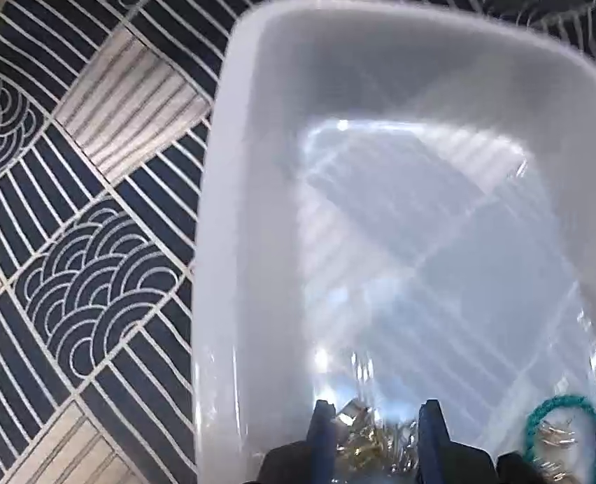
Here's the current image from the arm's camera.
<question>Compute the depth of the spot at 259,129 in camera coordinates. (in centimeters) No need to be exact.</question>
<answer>17</answer>
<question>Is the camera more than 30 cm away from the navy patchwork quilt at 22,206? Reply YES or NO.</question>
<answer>NO</answer>
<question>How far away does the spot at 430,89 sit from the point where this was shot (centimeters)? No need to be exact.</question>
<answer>23</answer>
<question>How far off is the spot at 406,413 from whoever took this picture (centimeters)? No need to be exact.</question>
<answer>16</answer>
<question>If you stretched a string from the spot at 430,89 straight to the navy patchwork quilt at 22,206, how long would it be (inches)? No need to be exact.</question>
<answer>9</answer>
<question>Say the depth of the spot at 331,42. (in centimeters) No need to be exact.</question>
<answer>20</answer>
